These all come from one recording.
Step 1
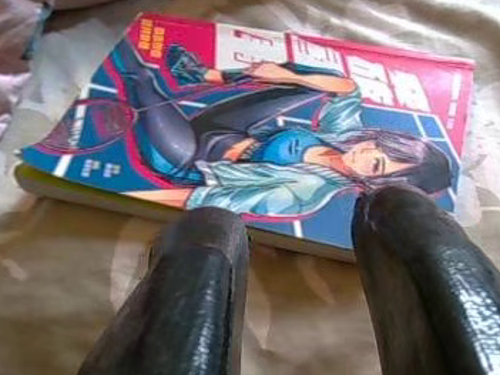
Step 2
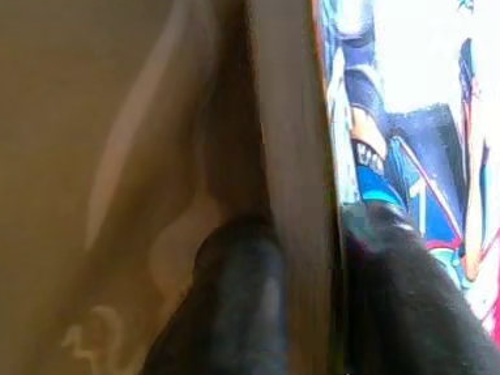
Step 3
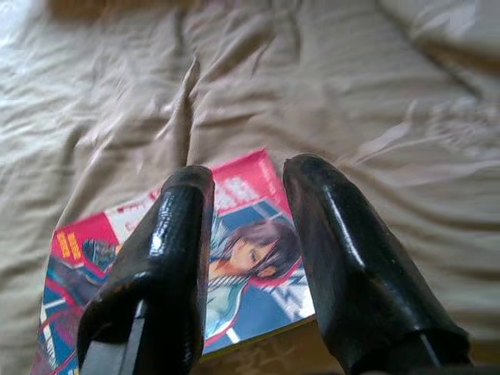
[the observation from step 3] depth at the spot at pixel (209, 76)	0.38 m
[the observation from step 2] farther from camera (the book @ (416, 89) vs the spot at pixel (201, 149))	the book @ (416, 89)
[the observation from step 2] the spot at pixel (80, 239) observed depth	0.10 m
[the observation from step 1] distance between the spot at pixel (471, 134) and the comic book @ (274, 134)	0.11 m
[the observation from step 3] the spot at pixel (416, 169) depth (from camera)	0.24 m
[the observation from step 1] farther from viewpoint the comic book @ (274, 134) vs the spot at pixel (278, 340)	the comic book @ (274, 134)
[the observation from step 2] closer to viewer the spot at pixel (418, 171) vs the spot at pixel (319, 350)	the spot at pixel (319, 350)
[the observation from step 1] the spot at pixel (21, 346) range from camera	0.27 m
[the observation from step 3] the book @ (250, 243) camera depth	0.23 m
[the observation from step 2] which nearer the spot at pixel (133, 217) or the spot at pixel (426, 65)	the spot at pixel (133, 217)
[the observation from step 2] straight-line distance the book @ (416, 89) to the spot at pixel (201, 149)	0.06 m
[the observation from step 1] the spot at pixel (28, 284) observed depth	0.27 m
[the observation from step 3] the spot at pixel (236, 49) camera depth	0.39 m
